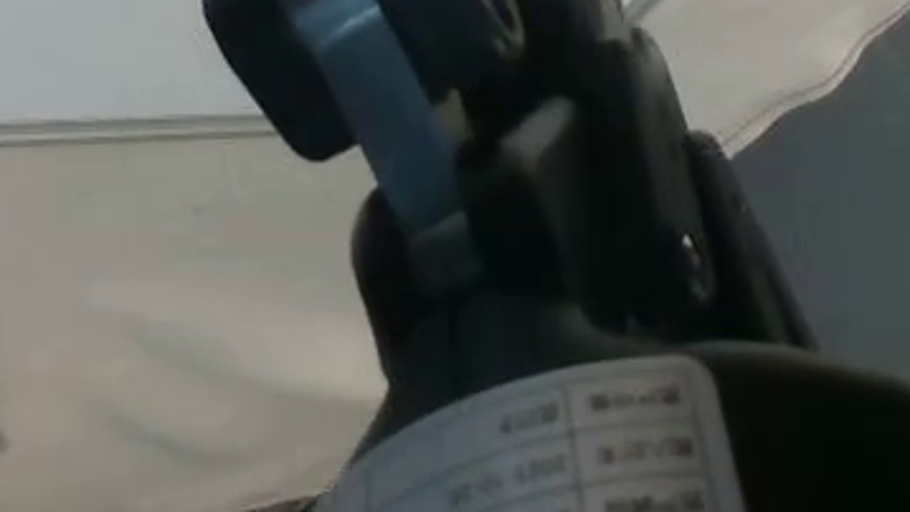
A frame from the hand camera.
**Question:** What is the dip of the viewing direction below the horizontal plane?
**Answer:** 18 degrees

